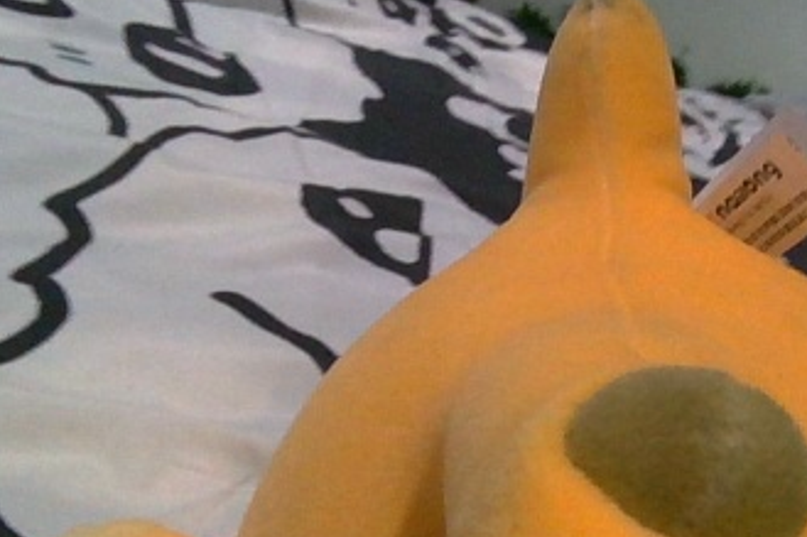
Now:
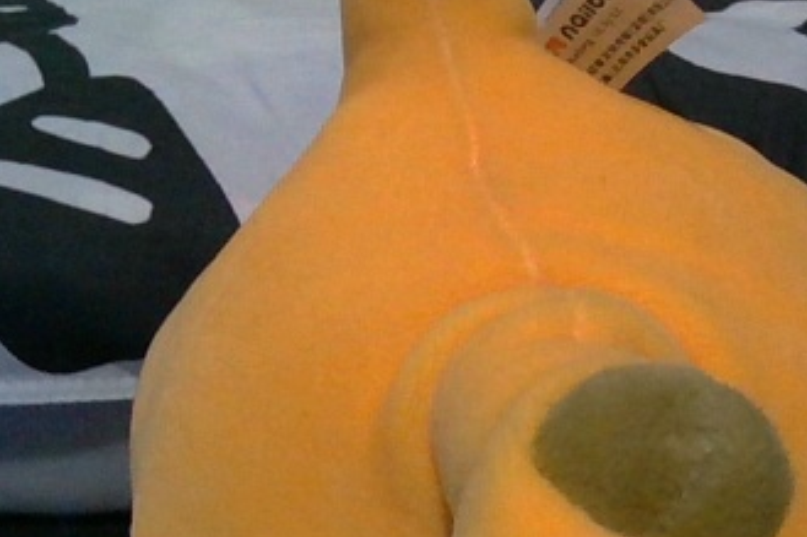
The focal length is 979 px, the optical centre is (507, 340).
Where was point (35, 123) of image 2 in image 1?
out of view
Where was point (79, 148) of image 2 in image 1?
out of view
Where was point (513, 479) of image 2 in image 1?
moved
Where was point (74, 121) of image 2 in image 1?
out of view
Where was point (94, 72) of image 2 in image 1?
out of view
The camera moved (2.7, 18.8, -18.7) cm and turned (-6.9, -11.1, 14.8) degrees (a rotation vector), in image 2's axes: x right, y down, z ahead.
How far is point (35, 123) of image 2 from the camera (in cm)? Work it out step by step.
Match in image 1: out of view, so can't triangulate
Depth by eye ≈ 25.2 cm
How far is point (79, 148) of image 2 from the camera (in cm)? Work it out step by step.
Match in image 1: out of view, so can't triangulate
Depth by eye ≈ 24.5 cm
